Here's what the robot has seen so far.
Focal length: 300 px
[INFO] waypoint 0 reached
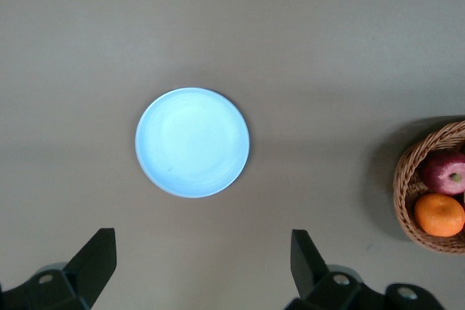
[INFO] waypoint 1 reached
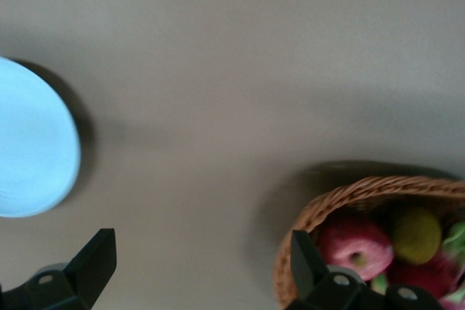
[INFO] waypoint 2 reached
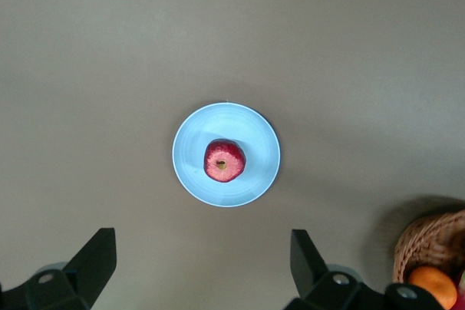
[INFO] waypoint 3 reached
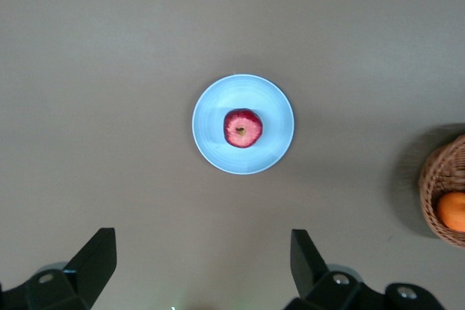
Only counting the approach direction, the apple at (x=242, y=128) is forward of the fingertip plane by 0.368 m.
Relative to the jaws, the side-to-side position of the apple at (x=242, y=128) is 0.047 m to the right.
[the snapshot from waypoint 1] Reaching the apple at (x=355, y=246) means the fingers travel 0.146 m to the right, 0.063 m down and 0.130 m forward.
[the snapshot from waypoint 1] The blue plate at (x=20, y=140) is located 0.319 m from the end effector's fingertips.
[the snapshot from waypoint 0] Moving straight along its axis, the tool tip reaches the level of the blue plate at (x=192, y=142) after 0.381 m.
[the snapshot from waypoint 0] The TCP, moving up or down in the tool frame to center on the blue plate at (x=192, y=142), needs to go 0.015 m up.
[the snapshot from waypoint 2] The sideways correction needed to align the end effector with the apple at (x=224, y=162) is 0.014 m to the right.
